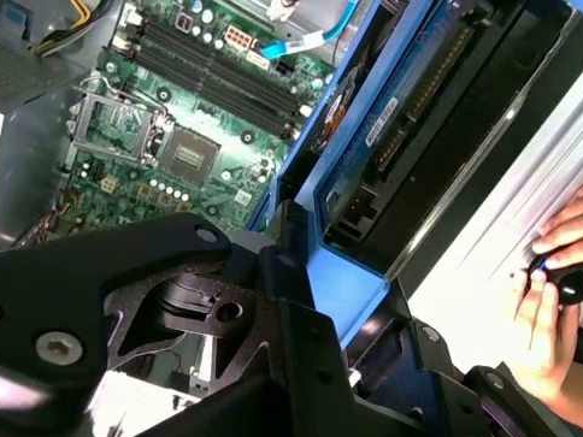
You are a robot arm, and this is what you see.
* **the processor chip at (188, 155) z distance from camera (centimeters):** 40.7
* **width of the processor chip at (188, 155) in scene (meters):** 0.040
